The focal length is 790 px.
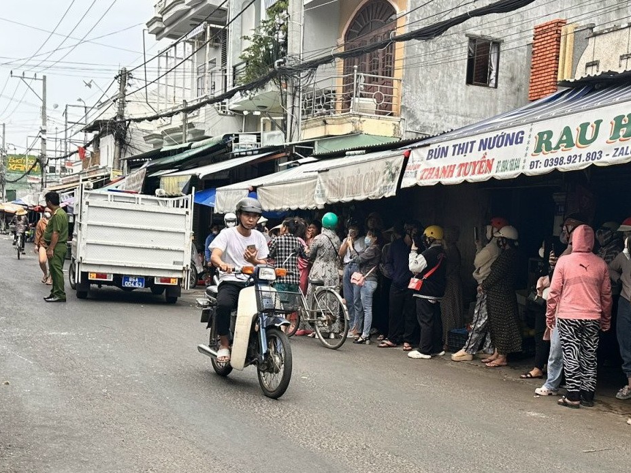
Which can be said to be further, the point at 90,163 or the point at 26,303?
the point at 90,163

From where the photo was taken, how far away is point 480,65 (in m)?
22.0

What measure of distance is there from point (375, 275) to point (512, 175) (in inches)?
168

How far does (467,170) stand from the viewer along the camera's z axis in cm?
922

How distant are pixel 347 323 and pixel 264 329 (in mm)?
3736

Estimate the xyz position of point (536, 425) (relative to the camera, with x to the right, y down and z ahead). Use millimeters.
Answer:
(1918, 1639, 6851)

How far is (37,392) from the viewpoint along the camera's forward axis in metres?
7.07

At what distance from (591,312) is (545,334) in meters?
1.14

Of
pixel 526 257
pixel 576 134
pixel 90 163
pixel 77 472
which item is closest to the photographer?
pixel 77 472

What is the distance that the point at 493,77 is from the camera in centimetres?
2203

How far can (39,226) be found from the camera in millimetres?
21067

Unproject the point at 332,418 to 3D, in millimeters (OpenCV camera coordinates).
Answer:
(142, 1513, 6565)

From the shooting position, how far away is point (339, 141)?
21476mm

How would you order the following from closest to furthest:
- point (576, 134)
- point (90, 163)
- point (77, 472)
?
point (77, 472) < point (576, 134) < point (90, 163)

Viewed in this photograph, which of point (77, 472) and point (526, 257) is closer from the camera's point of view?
point (77, 472)

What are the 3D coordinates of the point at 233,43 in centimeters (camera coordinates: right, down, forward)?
(-318, -751, 3090)

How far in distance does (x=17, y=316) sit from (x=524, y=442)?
29.6 ft

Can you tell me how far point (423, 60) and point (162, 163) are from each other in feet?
31.8

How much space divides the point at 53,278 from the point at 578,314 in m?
10.3

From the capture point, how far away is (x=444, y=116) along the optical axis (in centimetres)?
2168

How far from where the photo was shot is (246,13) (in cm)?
3147

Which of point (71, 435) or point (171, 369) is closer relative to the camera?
point (71, 435)

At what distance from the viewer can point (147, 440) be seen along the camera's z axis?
5.60m
